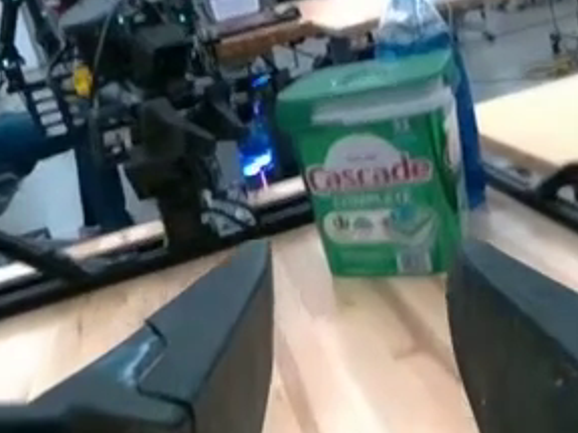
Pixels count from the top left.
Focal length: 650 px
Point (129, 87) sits 25.9 inches from the camera.
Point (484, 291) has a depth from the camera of 3.5 inches.
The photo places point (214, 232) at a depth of 31.7 inches.
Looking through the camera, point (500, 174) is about 30.6 inches away.
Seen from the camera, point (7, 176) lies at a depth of 109.1 inches.
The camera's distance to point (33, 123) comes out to 104.5 inches.
